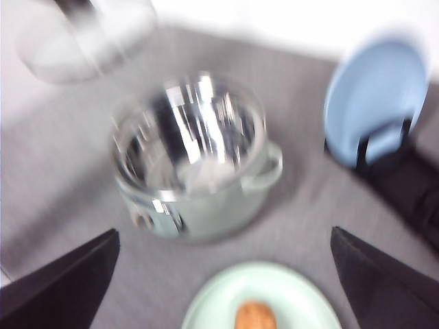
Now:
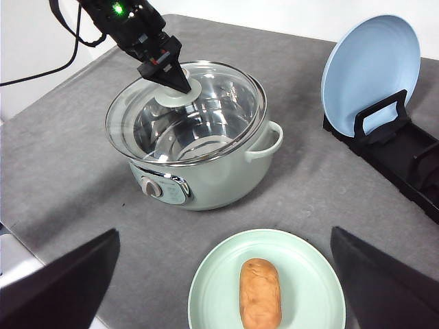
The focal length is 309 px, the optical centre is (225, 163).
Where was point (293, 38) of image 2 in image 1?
[293, 53]
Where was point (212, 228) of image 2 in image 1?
[206, 261]
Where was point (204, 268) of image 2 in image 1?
[196, 308]
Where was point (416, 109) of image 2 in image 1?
[420, 133]
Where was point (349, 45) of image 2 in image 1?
[353, 69]
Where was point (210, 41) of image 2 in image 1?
[208, 54]
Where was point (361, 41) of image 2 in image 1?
[366, 65]
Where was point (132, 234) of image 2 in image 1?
[121, 266]
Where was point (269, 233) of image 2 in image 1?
[266, 269]
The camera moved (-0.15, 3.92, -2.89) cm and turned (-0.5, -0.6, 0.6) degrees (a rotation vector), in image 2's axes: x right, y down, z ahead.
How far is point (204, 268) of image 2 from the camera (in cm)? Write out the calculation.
Match in image 1: (196, 308)
Lens distortion: small
With the camera's turn undone = (196, 308) rotated by (0.5, 0.6, -0.6) degrees = (201, 305)
Shift in y = 305 - 268 = 37 px
Pixels from centre = 305 - 163 = 142 px
Depth = (focal length * move down - pixels from centre * move ahead) / shift = (309 * 3.92 - 142 * (-2.89)) / 37 = (1211.28 - (-410.38)) / 37 = 1621.66 / 37 = 43.8 cm
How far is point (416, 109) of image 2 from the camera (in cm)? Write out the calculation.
Match in image 1: (420, 133)
Lens distortion: small
With the camera's turn undone = (420, 133) rotated by (0.5, 0.6, -0.6) degrees = (424, 128)
Shift in y = 128 - 109 = 19 px
Pixels from centre = 128 - 163 = -35 px
Depth = (focal length * move down - pixels from centre * move ahead) / shift = (309 * 3.92 - (-35) * (-2.89)) / 19 = (1211.28 - 101.15) / 19 = 1110.13 / 19 = 58.4 cm
